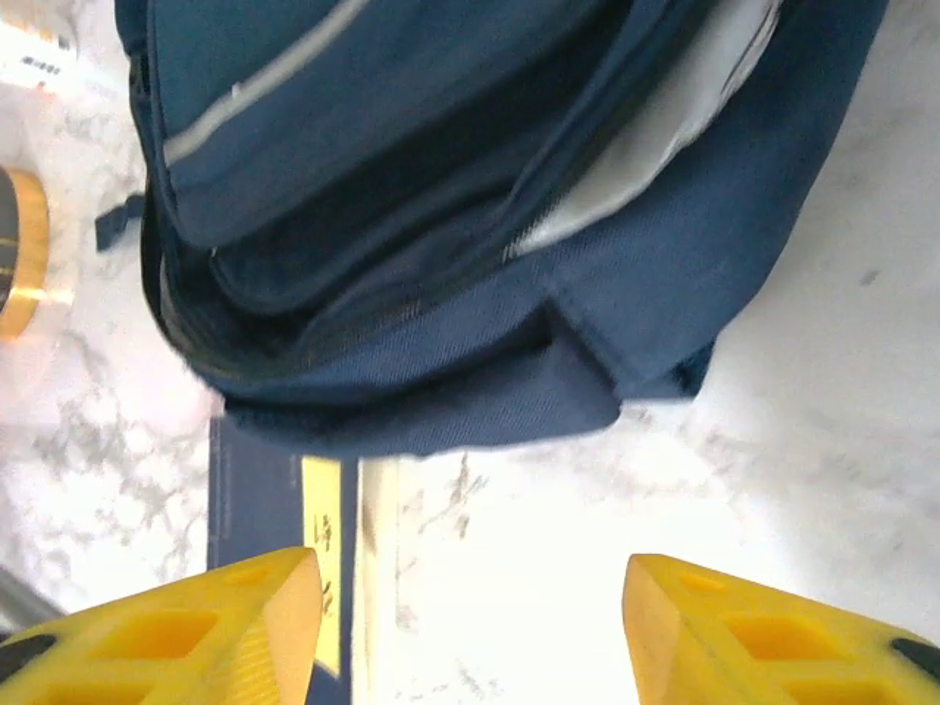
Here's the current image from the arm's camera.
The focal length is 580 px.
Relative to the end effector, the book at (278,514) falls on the left.
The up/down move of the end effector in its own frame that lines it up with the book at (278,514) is 0.117 m down.
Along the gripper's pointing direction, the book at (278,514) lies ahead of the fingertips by 0.155 m.
